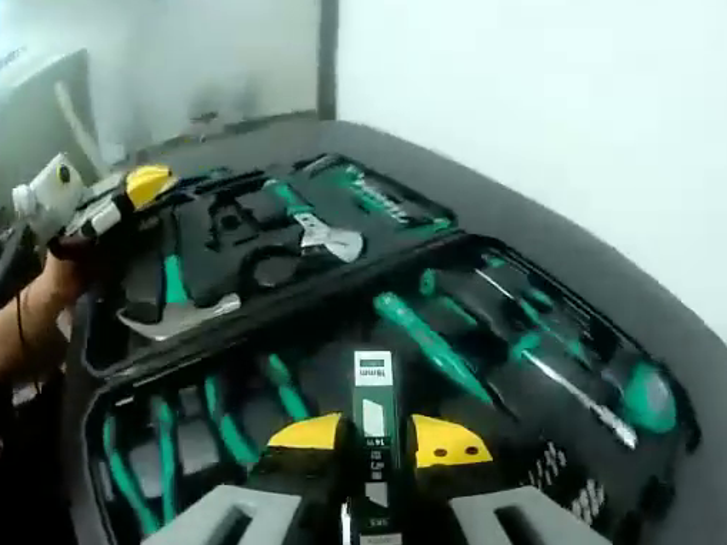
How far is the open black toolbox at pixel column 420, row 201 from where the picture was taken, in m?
0.343 meters
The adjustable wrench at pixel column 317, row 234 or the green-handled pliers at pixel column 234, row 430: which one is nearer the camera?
The green-handled pliers
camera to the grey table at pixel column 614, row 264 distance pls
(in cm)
30.3 centimeters
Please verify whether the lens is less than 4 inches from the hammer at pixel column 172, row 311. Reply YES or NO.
NO
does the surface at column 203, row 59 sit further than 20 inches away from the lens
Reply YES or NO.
YES
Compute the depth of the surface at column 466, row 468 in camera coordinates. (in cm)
6.7 centimeters
